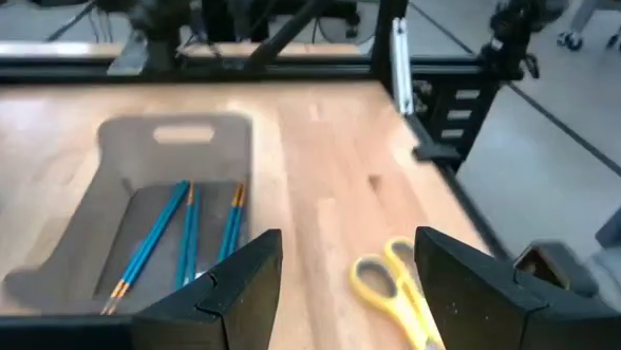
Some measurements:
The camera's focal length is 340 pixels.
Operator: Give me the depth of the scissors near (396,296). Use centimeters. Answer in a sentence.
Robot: The estimated depth of the scissors near (396,296) from the camera is 27.6 centimeters.
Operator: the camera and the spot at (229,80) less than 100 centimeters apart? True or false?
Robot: True
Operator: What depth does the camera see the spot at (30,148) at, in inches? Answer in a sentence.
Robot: The spot at (30,148) appears at a camera distance of 16.2 inches.
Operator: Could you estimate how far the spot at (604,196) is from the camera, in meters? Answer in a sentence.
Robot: The distance between the lens and the spot at (604,196) is 1.678 meters.
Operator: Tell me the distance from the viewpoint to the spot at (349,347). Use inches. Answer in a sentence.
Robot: The range from the camera to the spot at (349,347) is 9.9 inches.
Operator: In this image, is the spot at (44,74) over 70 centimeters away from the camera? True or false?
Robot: False
